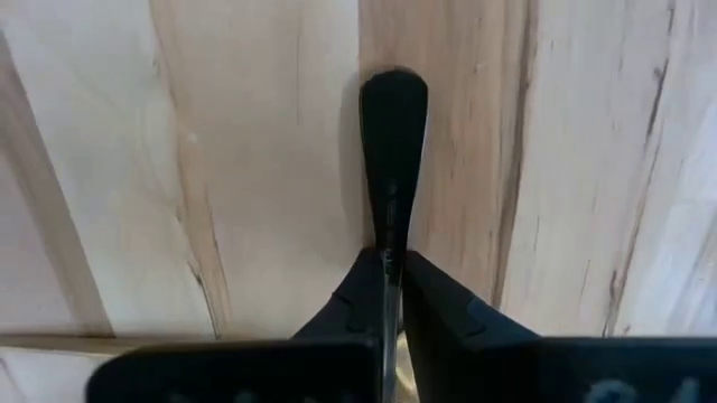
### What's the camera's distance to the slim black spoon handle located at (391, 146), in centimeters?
8.9

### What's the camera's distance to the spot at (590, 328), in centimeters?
11.4

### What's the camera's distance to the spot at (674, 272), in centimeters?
10.5

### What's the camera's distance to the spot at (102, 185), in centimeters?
9.9

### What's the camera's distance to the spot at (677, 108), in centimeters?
8.7

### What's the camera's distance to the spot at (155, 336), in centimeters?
12.0

